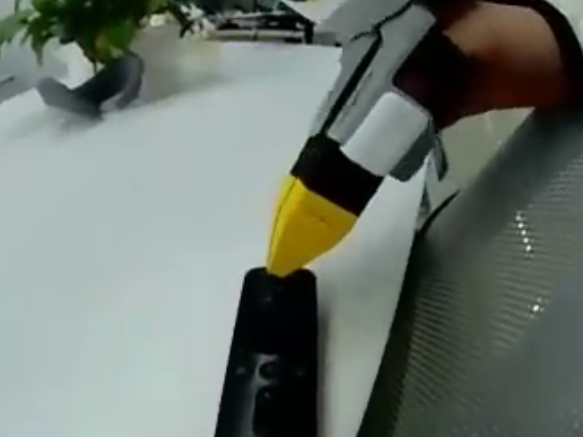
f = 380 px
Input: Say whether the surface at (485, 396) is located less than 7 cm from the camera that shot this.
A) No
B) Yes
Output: A) No
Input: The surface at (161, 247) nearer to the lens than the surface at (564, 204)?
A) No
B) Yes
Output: A) No
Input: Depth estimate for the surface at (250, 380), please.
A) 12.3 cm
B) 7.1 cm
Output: A) 12.3 cm
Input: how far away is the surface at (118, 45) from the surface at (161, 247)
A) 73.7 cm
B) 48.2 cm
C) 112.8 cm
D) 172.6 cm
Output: B) 48.2 cm
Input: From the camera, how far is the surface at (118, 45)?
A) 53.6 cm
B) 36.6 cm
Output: A) 53.6 cm
